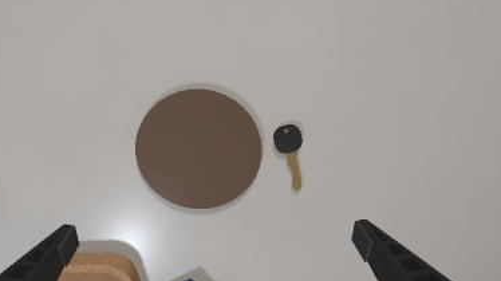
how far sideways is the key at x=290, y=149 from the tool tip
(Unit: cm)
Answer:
5.2 cm right, roughly.
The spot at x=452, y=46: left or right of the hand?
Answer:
I'm going with right.
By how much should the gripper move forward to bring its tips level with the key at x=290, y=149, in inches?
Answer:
Roughly 4.3 in.
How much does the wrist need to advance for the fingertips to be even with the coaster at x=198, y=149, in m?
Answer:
Close to 0.109 m.
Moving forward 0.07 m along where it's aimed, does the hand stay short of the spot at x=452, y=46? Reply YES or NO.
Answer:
YES
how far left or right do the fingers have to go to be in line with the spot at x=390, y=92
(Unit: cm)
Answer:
Approximately 12.4 cm right.
